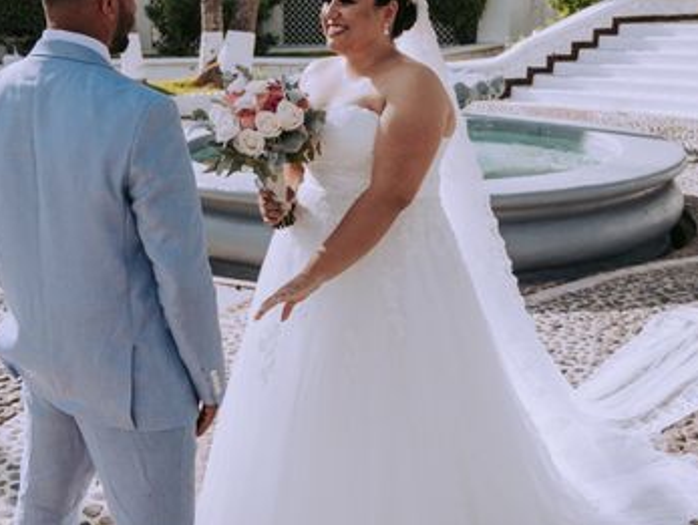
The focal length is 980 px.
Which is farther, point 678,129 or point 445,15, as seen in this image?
point 445,15

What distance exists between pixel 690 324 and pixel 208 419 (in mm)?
3796

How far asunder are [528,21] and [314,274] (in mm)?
22748

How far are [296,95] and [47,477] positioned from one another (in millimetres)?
1237

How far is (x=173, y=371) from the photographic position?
7.26ft

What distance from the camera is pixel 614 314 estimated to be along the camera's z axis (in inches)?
229

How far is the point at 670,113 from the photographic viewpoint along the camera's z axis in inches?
547

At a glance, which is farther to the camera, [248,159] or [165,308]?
[248,159]

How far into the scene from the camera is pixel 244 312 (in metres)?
5.80

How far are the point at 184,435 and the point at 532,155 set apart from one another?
307 inches

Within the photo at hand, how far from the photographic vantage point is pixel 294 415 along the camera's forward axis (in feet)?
9.28

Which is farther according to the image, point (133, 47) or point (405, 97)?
point (133, 47)

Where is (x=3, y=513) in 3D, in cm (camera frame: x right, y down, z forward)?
(-130, 95, 365)

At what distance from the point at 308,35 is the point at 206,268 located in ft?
79.8

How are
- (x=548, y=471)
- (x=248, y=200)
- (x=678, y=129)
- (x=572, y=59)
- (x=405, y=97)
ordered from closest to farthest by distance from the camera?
(x=405, y=97), (x=548, y=471), (x=248, y=200), (x=678, y=129), (x=572, y=59)

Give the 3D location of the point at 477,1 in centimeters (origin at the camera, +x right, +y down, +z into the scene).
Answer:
(296, -604, 2277)

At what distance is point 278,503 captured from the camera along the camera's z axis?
2.83 metres

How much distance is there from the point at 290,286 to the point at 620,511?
1.57m

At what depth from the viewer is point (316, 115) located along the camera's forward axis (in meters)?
2.76

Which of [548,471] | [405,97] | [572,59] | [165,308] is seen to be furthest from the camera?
[572,59]

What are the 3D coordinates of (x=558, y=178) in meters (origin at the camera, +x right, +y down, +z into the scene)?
(1.43, -0.58, 6.80)

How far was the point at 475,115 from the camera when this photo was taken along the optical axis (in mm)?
10159

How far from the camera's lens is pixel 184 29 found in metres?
22.2
